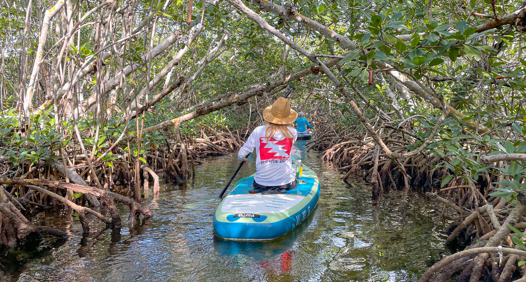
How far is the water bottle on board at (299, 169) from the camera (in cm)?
552.0
